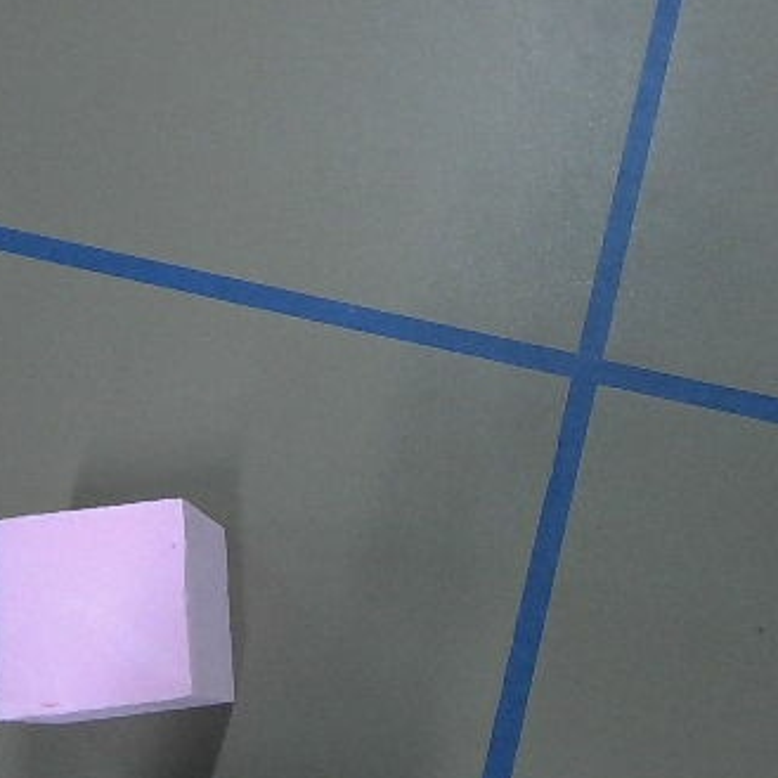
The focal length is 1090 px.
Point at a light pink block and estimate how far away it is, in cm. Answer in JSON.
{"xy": [109, 599], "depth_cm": 33.8}
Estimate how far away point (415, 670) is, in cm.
39.2
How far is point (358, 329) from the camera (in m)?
0.43
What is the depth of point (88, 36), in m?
0.46
